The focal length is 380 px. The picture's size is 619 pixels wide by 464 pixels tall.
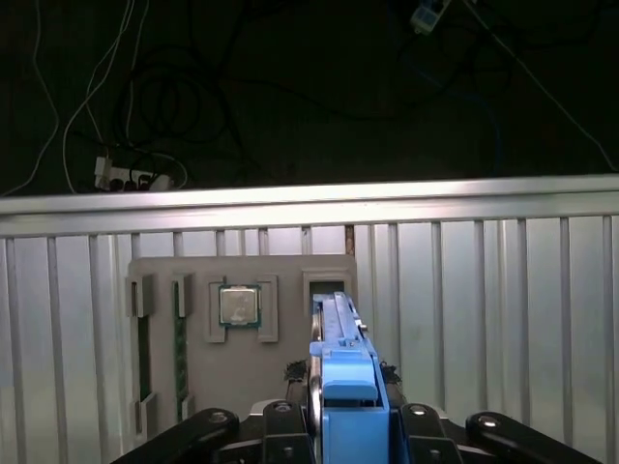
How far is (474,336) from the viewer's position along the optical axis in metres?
0.353

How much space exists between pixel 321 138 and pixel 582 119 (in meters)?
0.796

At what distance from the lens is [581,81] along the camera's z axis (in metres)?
1.147

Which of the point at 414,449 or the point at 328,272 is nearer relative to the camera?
the point at 414,449

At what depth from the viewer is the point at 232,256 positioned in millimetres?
345

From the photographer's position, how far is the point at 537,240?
35.1 centimetres

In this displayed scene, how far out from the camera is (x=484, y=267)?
35.1 cm

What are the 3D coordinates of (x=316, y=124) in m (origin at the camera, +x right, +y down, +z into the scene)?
(0.022, -0.342, 1.163)

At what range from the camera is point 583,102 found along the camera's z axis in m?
1.149

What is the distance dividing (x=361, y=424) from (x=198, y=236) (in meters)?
0.270

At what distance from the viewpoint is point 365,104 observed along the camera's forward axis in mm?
1158

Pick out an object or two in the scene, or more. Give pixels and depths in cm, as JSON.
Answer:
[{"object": "memory stick", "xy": [181, 338], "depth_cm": 33.4}, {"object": "processor chip", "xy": [239, 305], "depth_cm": 33.2}, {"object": "disk", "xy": [340, 371], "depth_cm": 12.3}, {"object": "grey parts tray", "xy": [232, 372], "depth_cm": 34.6}]

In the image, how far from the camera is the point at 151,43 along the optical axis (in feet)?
3.850

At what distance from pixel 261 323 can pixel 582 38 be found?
1.365 m

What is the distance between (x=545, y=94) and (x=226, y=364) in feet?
4.114

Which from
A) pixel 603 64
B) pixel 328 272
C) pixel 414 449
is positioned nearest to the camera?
pixel 414 449

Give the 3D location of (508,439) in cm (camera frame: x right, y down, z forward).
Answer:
(5.2, 5.3, 9.8)

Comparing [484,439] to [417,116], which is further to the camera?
[417,116]
